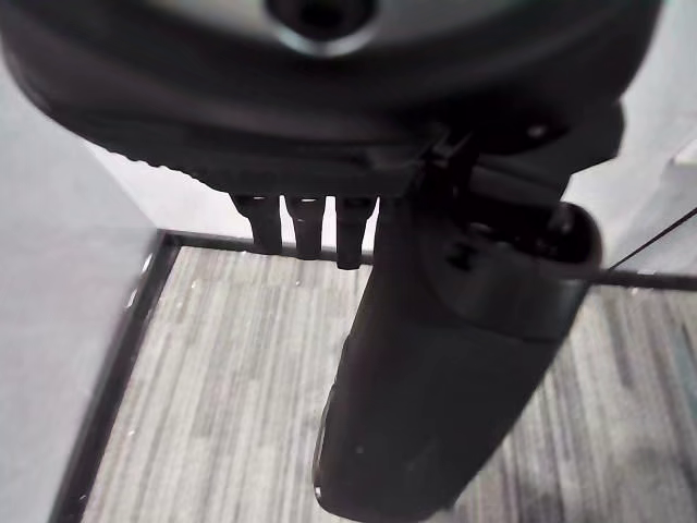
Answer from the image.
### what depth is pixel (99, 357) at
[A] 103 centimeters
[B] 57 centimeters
B

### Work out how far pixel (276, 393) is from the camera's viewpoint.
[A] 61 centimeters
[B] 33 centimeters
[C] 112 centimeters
A

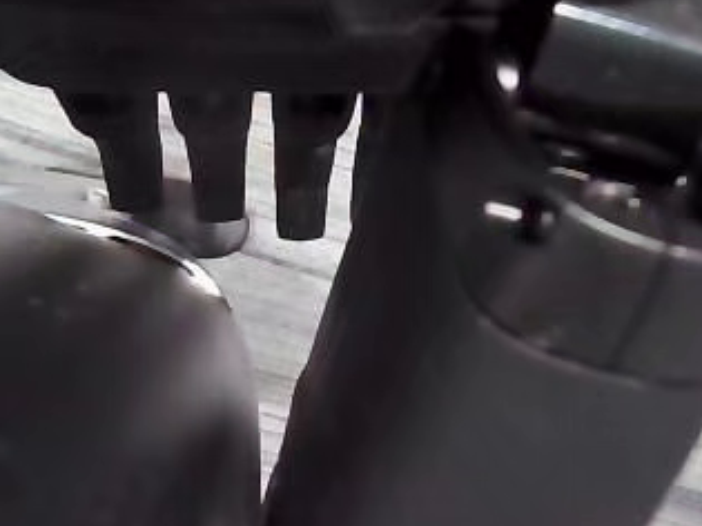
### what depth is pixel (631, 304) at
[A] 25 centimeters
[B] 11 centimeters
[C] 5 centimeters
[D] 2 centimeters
C

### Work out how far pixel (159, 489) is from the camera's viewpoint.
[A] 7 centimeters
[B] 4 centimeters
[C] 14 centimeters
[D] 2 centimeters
A

